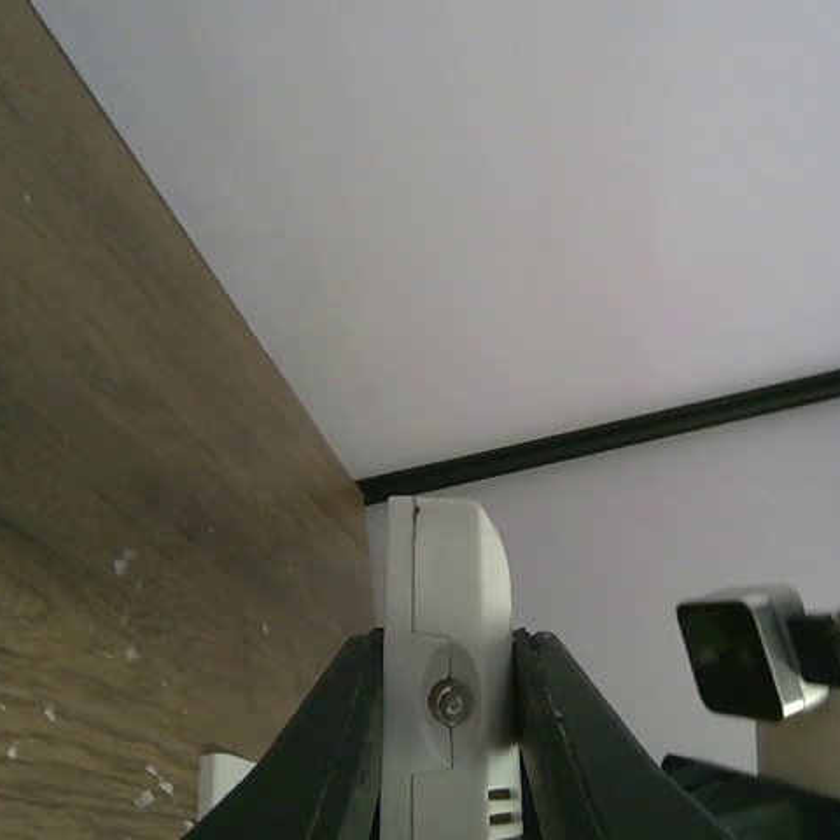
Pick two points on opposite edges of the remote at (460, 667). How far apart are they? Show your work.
Physical size ≈ 1.6 cm
Edges: (384, 671), (512, 666)
Apparent size = √((512 - 384)² + (671 - 666)²) = 128 px
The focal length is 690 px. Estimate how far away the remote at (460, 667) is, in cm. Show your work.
Distance = focal length · physical size / apparent size = 690 · 1.6 / 128 = 8.6 cm
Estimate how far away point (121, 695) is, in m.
0.32
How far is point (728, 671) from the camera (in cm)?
23.9
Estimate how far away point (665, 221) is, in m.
0.65
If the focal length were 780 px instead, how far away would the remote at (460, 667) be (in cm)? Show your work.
Distance = focal length · physical size / apparent size = 780 · 1.6 / 128 = 9.8 cm
